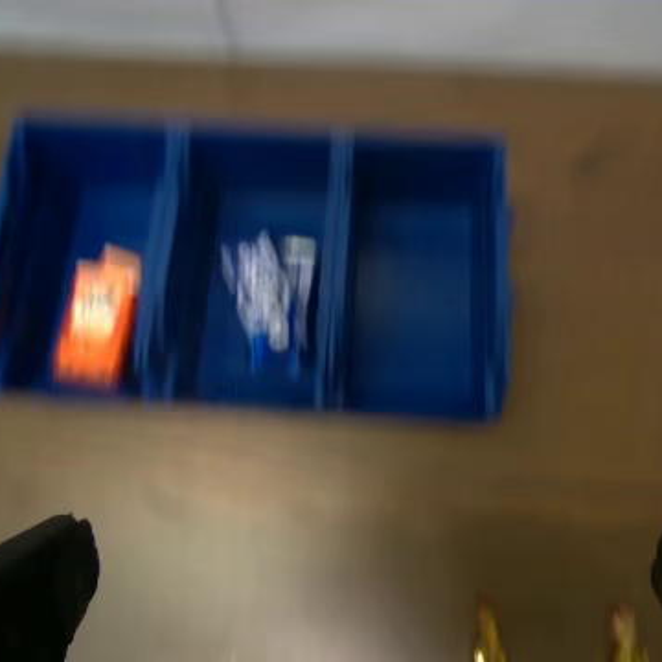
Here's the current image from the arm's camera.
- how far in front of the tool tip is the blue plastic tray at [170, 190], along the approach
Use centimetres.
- 26.5 centimeters.
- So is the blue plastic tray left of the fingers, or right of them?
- Left.
